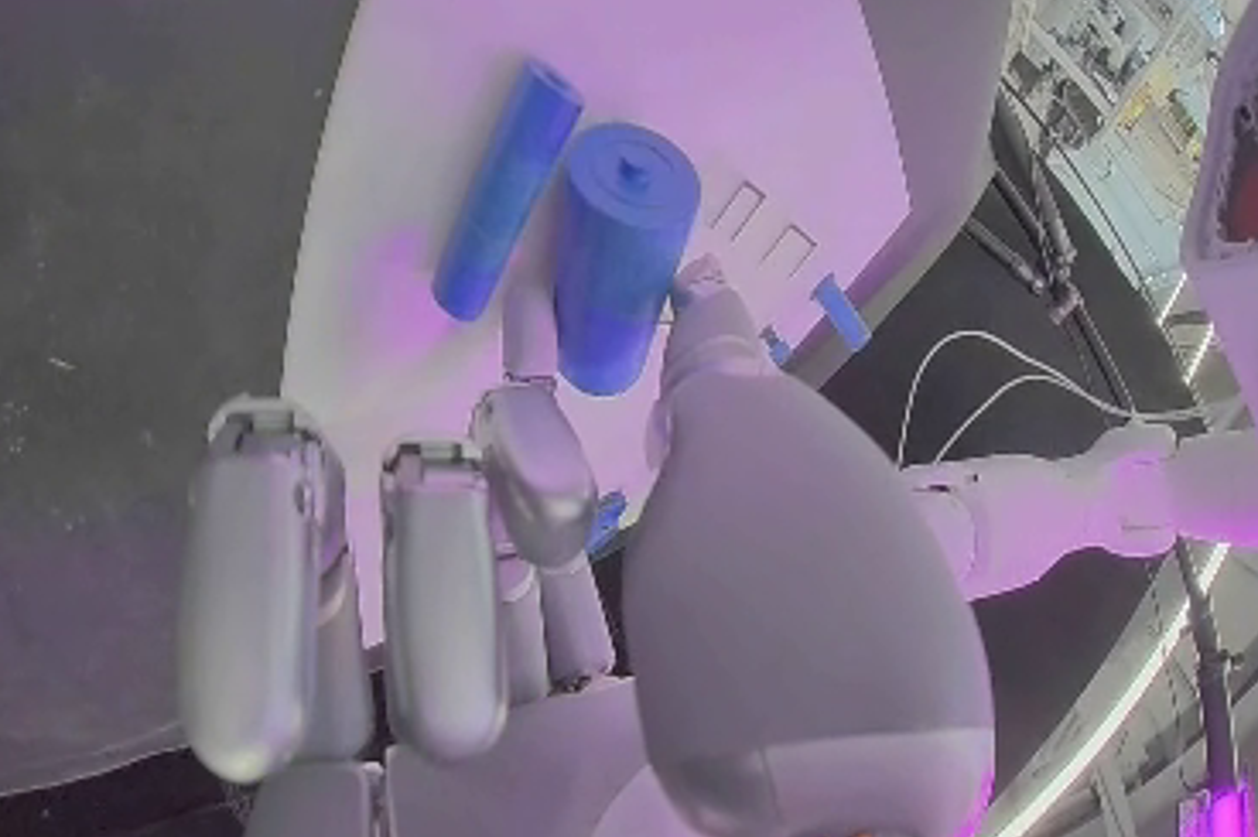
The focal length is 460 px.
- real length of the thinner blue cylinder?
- End to end, the thinner blue cylinder spans about 49 mm.
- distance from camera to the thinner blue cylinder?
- The distance from the camera to the thinner blue cylinder is 87 mm.
